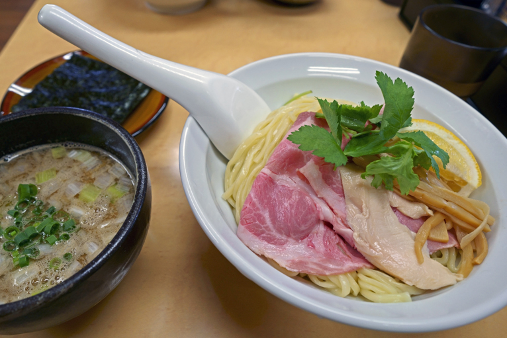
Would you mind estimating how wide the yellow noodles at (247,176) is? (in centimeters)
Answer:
Roughly 13.6 centimeters.
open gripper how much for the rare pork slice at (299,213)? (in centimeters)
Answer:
Roughly 7.8 centimeters.
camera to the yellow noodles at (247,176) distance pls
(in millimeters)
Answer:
Roughly 254 millimeters.
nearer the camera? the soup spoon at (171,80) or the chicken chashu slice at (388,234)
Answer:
The chicken chashu slice.
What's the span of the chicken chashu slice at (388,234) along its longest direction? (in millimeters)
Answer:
Roughly 84 millimeters.
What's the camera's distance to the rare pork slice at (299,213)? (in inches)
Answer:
Roughly 8.9 inches.
